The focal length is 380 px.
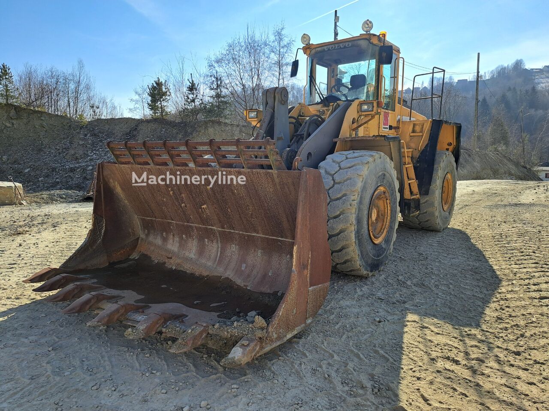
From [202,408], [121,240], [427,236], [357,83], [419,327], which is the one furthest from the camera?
[427,236]

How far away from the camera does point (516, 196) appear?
11227 mm

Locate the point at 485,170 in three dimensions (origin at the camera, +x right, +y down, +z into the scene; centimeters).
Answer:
(1643, -276, 2966)

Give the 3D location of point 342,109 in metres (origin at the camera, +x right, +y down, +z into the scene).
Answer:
(0.81, -1.14, 4.52)

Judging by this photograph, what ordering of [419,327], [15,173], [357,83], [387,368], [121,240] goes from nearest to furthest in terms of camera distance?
1. [387,368]
2. [419,327]
3. [121,240]
4. [357,83]
5. [15,173]

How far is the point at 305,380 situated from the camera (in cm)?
237

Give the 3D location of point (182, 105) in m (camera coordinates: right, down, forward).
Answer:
(-6.57, -7.18, 27.16)

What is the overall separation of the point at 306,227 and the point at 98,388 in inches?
65.5

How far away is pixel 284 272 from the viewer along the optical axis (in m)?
3.27

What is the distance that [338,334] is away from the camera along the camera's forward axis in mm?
2939

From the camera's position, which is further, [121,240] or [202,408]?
[121,240]

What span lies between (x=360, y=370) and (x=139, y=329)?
1475mm

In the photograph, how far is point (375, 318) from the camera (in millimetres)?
3209

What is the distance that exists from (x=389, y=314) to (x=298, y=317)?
3.46 ft

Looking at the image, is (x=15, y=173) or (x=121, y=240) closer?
(x=121, y=240)

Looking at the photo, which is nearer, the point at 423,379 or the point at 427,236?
the point at 423,379

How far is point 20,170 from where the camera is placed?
18.1 m

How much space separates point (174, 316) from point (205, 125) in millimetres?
21890

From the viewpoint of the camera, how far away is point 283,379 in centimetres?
237

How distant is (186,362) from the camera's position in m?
2.58

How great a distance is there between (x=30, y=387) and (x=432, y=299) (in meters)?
3.29

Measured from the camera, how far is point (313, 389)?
90.0 inches

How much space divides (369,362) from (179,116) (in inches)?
1051
